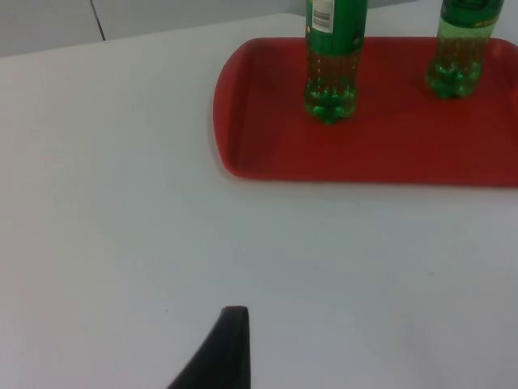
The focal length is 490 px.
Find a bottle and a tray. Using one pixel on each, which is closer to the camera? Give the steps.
Bottle: at (335, 22), depth ≈ 47.6 cm
Tray: at (405, 135), depth ≈ 55.8 cm
Depths: 47.6 < 55.8
Answer: bottle
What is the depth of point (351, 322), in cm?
42.1
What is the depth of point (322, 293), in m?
0.440
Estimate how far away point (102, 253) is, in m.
0.478
